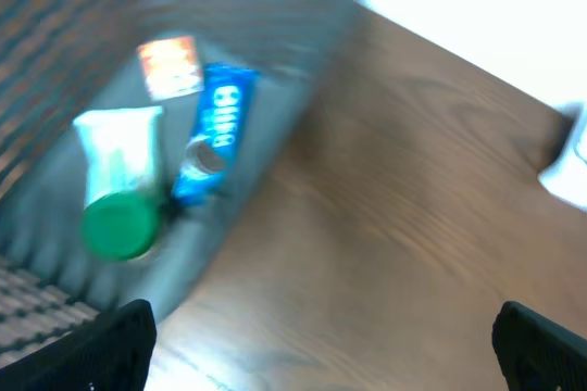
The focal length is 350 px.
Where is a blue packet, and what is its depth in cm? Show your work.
Position in the image: (225, 96)
Edge pixels: (192, 131), (239, 143)
Span in the image = sqrt((239 - 192)**2 + (143 - 131)**2) = 49 px
True span ~ 6.1 cm
Depth = focal length * true span / span in the image = 350 * 6.1 / 49 = 43.6 cm
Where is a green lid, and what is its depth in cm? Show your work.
Position in the image: (121, 216)
Edge pixels: (82, 225), (159, 225)
Span in the image = 159 - 82 = 77 px
True span ~ 7.0 cm
Depth = focal length * true span / span in the image = 350 * 7.0 / 77 = 31.8 cm
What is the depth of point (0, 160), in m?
0.366
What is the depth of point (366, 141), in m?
0.533
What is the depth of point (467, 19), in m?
0.539
